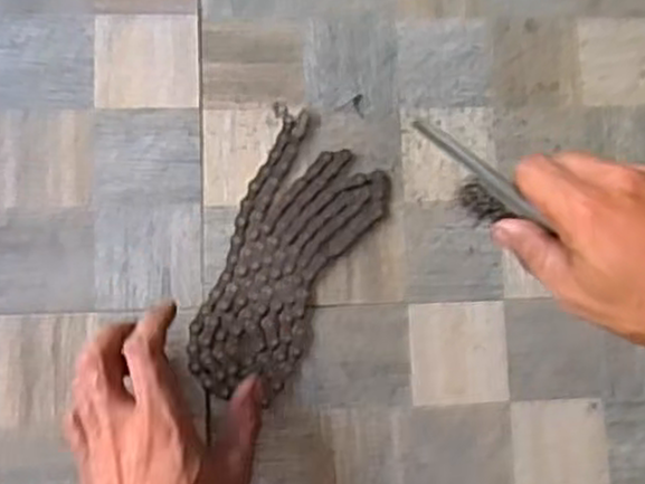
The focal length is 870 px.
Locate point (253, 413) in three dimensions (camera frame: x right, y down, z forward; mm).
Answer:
(-41, 102, 519)

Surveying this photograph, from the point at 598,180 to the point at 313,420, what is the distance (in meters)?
0.247

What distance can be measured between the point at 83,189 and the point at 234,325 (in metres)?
0.133

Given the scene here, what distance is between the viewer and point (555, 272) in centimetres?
44.9

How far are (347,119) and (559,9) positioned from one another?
6.82 inches

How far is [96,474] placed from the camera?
49.6 centimetres

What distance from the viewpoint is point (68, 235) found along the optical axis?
1.864 feet

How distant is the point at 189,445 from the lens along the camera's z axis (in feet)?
1.581

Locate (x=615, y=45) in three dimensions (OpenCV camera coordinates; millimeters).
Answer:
(209, -140, 616)

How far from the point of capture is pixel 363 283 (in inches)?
22.86

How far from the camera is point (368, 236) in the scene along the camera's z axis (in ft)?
1.914

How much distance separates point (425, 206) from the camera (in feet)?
1.934

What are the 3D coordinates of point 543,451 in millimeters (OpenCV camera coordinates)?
(147, 139, 574)

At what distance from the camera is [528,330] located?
0.582m

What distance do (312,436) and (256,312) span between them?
8.8 centimetres

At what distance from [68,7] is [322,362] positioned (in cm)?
29.0

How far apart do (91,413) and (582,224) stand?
0.952 ft

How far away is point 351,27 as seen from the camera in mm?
604
